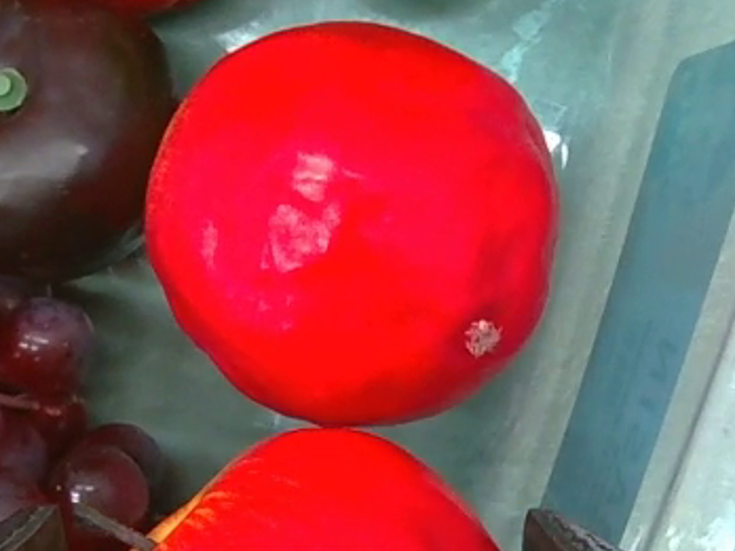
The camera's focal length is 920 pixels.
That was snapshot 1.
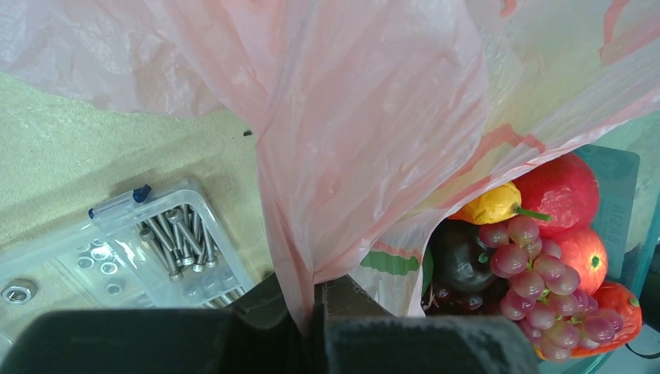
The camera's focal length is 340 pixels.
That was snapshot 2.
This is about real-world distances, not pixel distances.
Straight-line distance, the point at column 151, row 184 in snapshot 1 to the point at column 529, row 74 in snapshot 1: 8.9 cm.
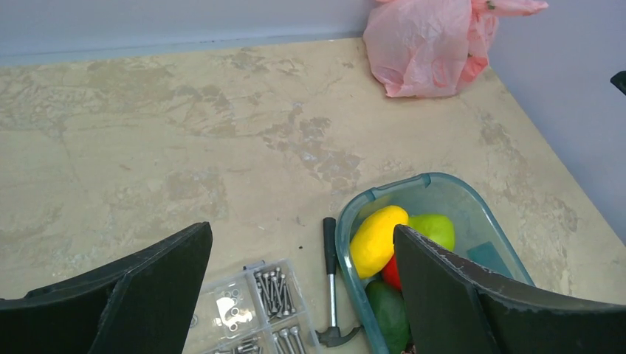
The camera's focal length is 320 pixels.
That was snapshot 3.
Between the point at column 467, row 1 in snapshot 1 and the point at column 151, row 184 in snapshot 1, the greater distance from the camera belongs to the point at column 467, row 1 in snapshot 1.
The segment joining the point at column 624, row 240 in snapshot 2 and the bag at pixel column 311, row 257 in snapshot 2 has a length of 28.8 cm.
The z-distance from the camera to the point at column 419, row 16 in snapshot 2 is 15.0 cm.
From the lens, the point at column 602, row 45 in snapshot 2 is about 17.7 cm away.
